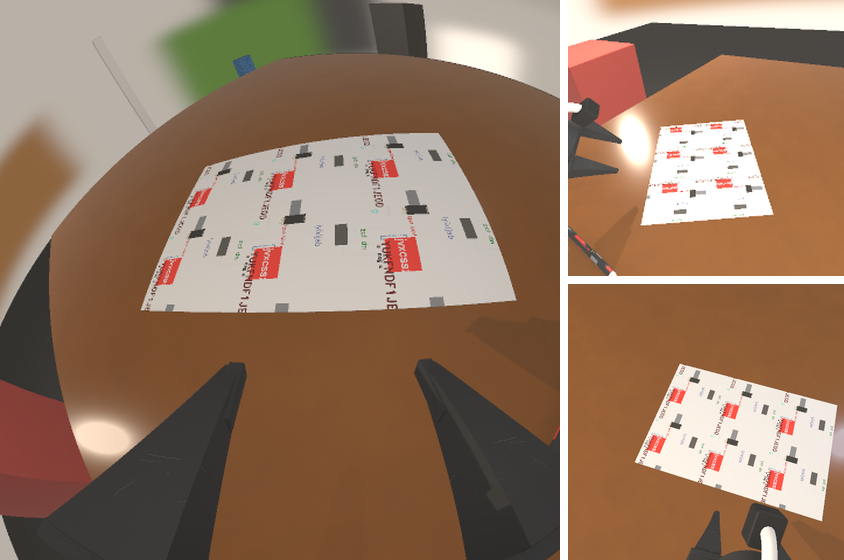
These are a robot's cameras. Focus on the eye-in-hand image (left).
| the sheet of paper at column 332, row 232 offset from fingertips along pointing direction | 12.2 centimeters |
